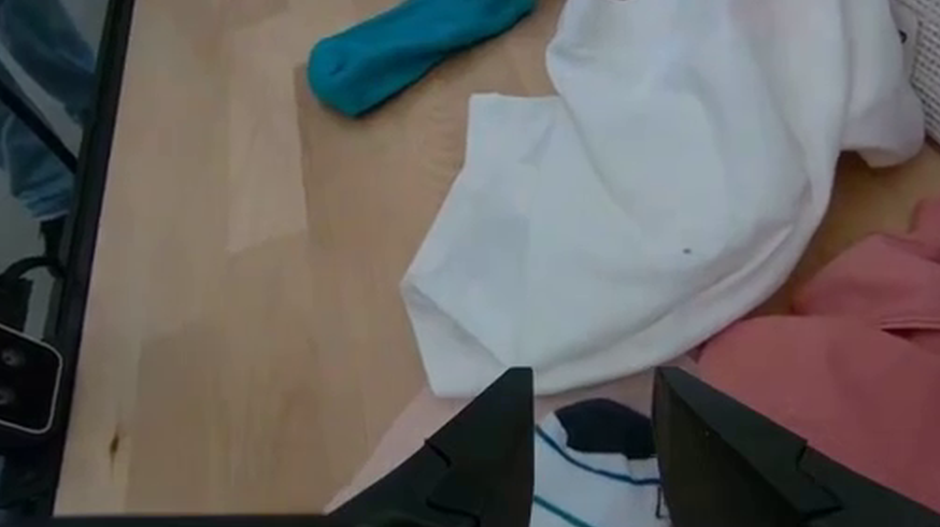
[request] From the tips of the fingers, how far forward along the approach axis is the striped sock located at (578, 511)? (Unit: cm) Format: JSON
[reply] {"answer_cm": 6.2}
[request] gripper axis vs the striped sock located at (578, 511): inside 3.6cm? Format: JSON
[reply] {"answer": false}
